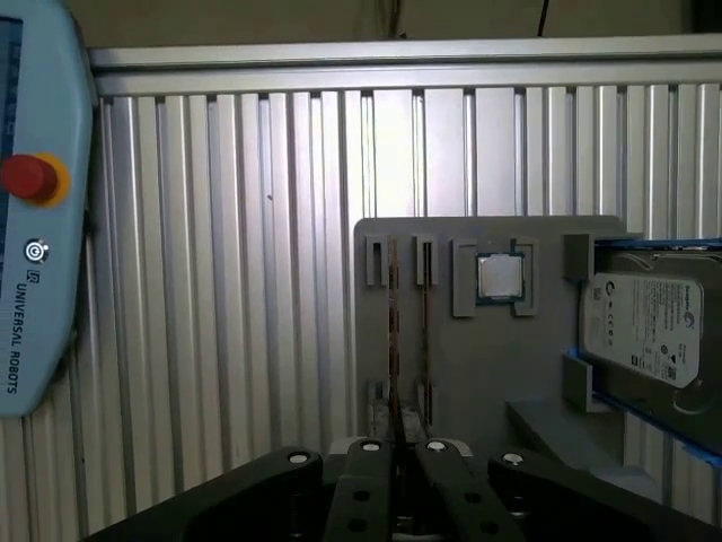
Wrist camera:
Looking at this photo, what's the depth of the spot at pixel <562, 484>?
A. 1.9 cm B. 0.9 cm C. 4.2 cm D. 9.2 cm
D
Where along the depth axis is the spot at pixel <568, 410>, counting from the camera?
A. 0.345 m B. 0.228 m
A
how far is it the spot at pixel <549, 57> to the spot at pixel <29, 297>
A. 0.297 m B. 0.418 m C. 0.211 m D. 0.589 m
B
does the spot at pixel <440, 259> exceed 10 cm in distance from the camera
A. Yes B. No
A
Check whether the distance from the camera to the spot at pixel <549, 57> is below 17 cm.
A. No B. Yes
A
